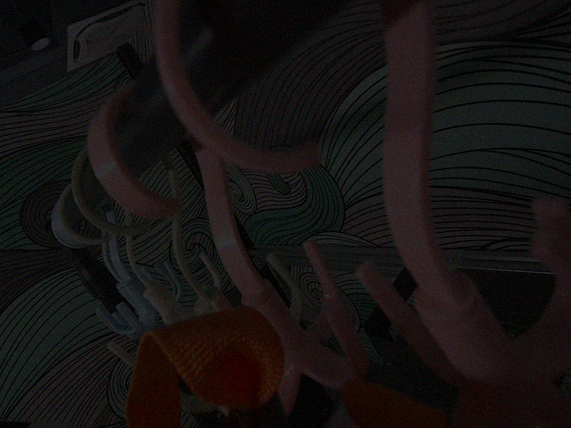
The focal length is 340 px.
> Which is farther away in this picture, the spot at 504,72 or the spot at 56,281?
spot at 56,281
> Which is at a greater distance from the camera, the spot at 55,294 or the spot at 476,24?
spot at 55,294
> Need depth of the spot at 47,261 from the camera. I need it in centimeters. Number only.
64.6
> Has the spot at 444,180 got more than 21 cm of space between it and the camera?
Yep.
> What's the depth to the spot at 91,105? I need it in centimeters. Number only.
70.7
